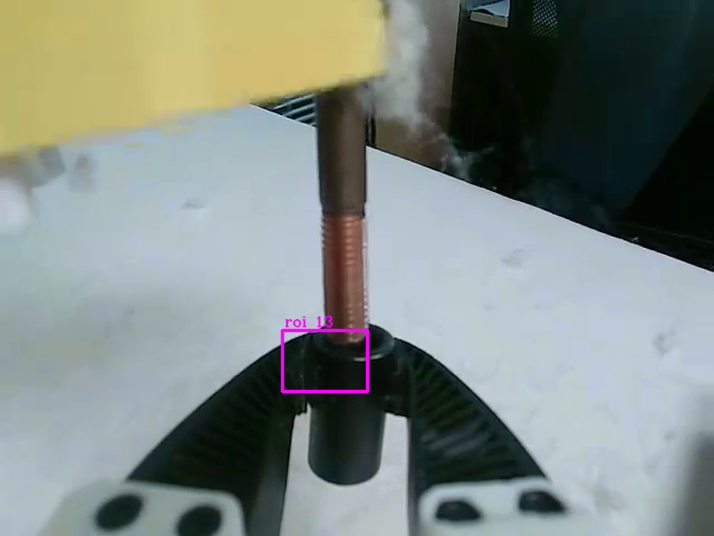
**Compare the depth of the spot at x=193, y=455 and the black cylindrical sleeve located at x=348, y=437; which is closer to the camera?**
The spot at x=193, y=455

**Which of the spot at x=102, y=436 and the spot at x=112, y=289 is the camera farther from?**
The spot at x=112, y=289

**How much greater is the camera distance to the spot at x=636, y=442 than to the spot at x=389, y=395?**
12.2 centimeters

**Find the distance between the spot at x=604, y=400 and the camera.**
26.6 centimeters

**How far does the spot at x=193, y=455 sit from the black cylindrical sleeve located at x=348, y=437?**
4.7 centimeters

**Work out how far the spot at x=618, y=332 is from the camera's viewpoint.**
31.0 centimeters

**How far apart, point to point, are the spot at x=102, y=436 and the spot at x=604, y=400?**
24.5 centimeters

